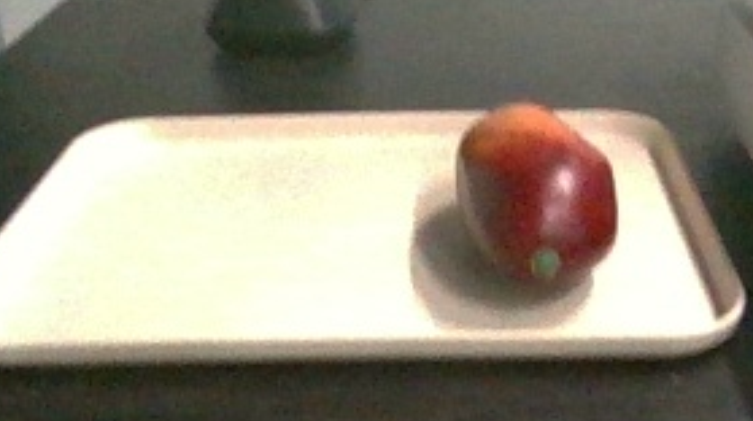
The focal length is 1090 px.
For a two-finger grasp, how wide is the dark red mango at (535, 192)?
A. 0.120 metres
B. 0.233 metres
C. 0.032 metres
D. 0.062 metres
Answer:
D. 0.062 metres
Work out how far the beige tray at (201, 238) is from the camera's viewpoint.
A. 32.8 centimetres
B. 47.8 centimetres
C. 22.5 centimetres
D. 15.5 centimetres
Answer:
B. 47.8 centimetres
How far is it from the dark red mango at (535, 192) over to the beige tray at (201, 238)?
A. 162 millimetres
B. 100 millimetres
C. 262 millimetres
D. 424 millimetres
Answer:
A. 162 millimetres
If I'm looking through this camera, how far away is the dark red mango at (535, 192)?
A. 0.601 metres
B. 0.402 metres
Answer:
B. 0.402 metres
